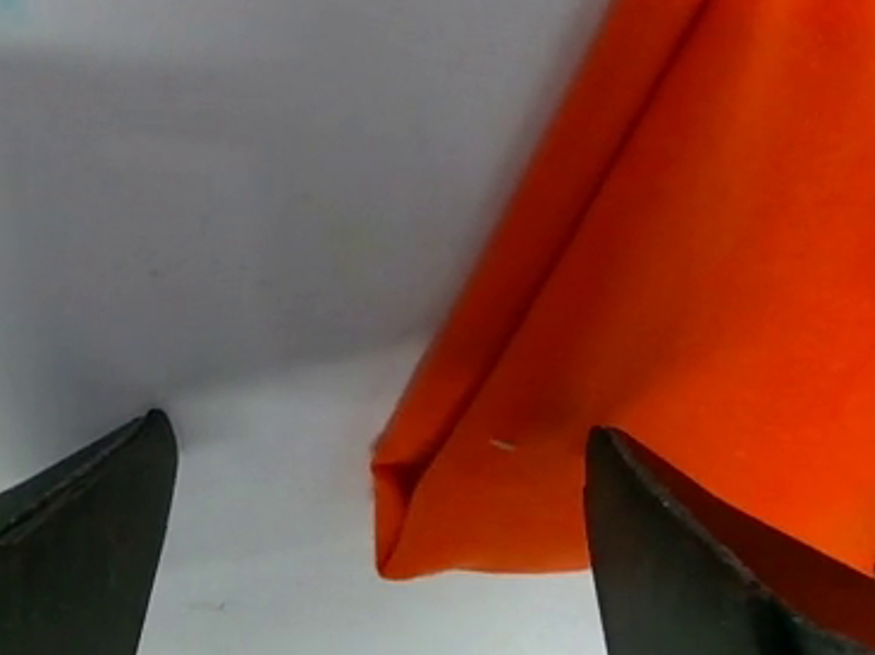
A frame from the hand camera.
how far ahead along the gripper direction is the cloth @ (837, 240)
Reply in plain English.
Around 0.033m forward.
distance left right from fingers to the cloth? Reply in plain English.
Something like 0.078m to the right.
